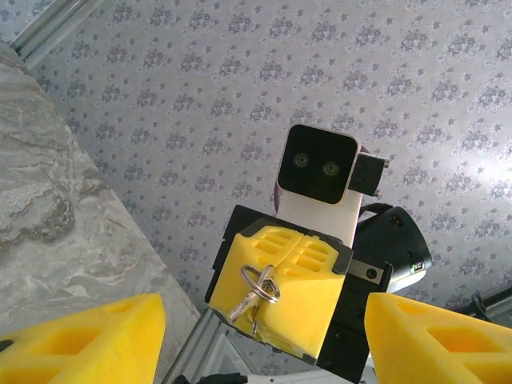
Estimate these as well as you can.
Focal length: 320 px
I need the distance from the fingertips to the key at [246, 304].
1.6 centimetres away.
